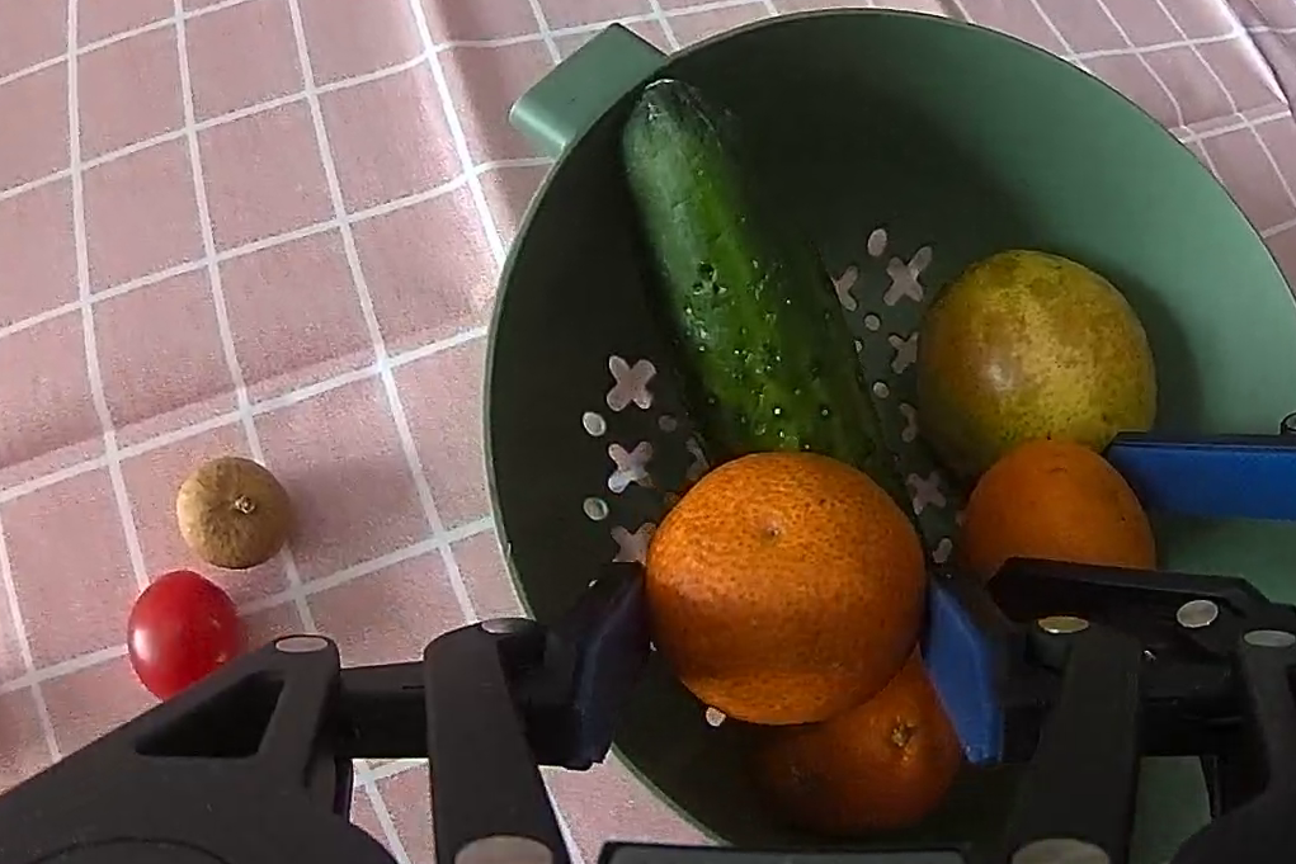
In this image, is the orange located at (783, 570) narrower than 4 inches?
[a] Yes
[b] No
[a]
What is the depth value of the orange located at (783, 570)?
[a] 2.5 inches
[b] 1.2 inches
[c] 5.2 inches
[c]
